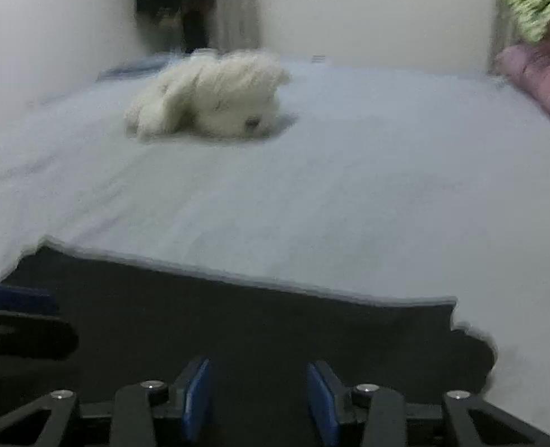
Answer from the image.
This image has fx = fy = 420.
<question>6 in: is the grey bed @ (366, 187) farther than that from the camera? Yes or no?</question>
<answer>Yes</answer>
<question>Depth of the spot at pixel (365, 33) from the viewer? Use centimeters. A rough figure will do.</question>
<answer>Estimated at 222 cm.</answer>
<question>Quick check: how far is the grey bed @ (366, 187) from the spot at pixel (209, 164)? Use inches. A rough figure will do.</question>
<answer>Somewhere around 7 in.</answer>
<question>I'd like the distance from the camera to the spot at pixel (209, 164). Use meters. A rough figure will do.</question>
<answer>Maybe 0.46 m.</answer>
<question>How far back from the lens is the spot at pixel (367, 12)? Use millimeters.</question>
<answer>2166 mm or so.</answer>
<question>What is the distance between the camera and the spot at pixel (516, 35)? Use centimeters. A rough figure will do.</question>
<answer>172 cm from the camera.</answer>
